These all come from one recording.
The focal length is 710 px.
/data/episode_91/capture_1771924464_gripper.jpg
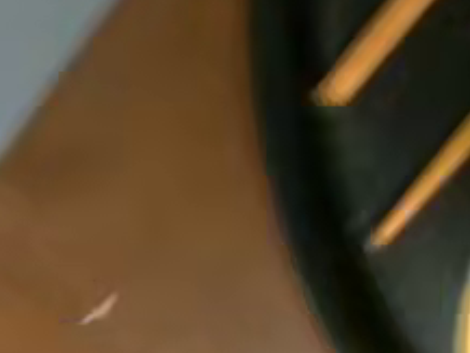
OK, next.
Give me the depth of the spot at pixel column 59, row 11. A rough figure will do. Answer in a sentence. The picture puts the spot at pixel column 59, row 11 at a depth of 182 mm.
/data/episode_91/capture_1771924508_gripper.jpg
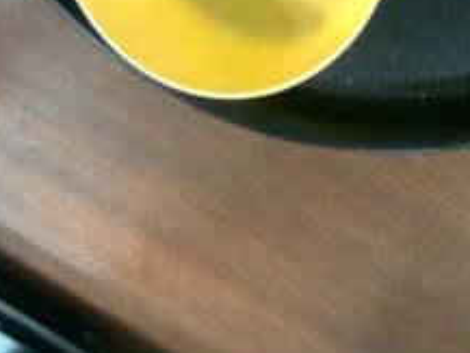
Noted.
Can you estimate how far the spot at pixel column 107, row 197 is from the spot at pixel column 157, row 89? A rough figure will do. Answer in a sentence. Taking depth into account, the spot at pixel column 157, row 89 and the spot at pixel column 107, row 197 are 63 mm apart.
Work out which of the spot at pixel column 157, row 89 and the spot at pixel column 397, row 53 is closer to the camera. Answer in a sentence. Of the spot at pixel column 157, row 89 and the spot at pixel column 397, row 53, the lower depth value goes to the spot at pixel column 397, row 53.
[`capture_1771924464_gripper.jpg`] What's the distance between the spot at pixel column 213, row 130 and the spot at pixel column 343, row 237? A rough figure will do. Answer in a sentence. distance from the spot at pixel column 213, row 130 to the spot at pixel column 343, row 237 is roughly 47 mm
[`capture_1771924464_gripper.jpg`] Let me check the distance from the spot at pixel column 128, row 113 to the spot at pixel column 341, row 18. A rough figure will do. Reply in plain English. Straight-line distance, the spot at pixel column 128, row 113 to the spot at pixel column 341, row 18: 67 mm.
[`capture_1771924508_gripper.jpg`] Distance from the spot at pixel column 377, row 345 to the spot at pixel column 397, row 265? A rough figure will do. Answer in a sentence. The spot at pixel column 397, row 265 and the spot at pixel column 377, row 345 are 42 mm apart.
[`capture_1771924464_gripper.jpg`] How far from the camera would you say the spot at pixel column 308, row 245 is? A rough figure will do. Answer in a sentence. Seen from the camera, the spot at pixel column 308, row 245 lies at a depth of 180 mm.
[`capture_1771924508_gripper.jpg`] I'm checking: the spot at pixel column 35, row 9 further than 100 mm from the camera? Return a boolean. True
